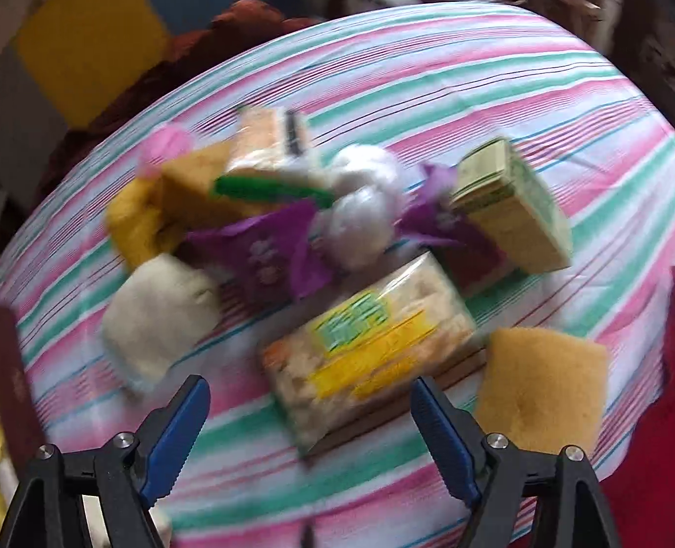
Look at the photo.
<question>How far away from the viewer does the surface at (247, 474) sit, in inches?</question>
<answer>5.1 inches.</answer>
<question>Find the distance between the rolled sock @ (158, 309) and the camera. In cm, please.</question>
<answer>13.1 centimetres.</answer>
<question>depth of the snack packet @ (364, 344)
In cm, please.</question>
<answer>12.8 centimetres.</answer>
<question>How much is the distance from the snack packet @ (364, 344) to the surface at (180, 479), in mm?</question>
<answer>138 millimetres.</answer>
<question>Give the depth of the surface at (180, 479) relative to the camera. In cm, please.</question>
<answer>13.1 centimetres.</answer>
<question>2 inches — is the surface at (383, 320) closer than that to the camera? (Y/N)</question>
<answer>N.</answer>
